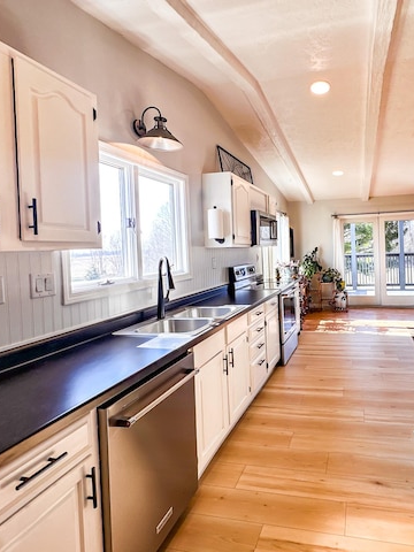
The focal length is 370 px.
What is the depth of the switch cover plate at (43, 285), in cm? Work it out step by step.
Edge pixels: (42, 273), (42, 297)
Actual span: about 11.0 cm
Span in the image = 297 - 273 = 24 px
Depth = focal length * actual span / span in the image = 370 * 11.0 / 24 = 169.6 cm
